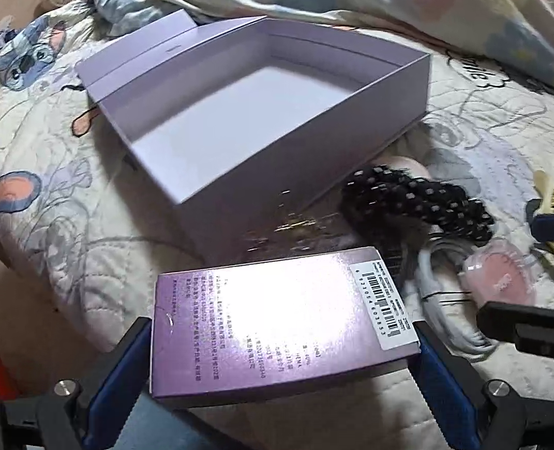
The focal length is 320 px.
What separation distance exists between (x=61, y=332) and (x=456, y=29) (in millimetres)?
1116

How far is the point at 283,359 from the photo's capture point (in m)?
0.094

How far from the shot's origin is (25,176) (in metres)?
0.271

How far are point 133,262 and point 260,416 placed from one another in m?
0.120

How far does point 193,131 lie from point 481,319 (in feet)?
0.898

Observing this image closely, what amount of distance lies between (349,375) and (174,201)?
0.352 ft

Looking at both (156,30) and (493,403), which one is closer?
(493,403)

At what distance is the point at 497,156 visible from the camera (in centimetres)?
22.8

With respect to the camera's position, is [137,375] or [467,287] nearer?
[137,375]

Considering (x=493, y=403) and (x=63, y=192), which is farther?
(x=63, y=192)

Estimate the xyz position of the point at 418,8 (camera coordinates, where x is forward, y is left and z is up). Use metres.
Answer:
(0.350, -0.205, 0.317)

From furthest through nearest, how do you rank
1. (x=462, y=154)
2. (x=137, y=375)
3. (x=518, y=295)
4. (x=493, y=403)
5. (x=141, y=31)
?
(x=141, y=31) > (x=462, y=154) > (x=518, y=295) > (x=137, y=375) > (x=493, y=403)

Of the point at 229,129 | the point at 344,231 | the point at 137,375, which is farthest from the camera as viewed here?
the point at 229,129

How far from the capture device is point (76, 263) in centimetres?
19.0

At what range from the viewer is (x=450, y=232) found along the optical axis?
0.169 m

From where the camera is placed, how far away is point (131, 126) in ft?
0.988

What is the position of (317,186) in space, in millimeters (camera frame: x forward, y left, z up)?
(200, -26, 24)

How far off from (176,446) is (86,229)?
164 millimetres

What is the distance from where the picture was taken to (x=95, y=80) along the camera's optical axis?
0.420m

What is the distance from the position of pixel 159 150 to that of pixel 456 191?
0.246 m

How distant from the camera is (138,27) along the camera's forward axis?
0.583m

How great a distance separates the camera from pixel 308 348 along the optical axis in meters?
0.096

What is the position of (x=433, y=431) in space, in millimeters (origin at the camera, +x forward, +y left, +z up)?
(108, -70, -92)
